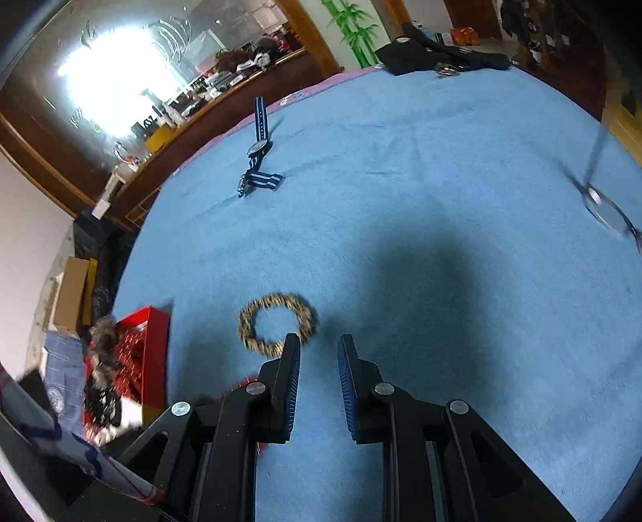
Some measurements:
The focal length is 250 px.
point-to-point distance the point at (x=284, y=457)–the scrunchie @ (x=277, y=323) ... 10.0 cm
depth at the point at (x=399, y=454) ... 4.9 cm
Euclidean the point at (x=422, y=358)–the point at (x=521, y=353) ... 6.2 cm
depth to the point at (x=388, y=263) ... 16.5 cm
3D dist the point at (x=511, y=331) to the point at (x=208, y=267) ... 28.5 cm
the scrunchie @ (x=277, y=323) or the point at (x=208, y=267) farther away ... the point at (x=208, y=267)
distance camera to the point at (x=284, y=457) ... 13.1 cm
the point at (x=422, y=358) camera distance ... 12.7 cm
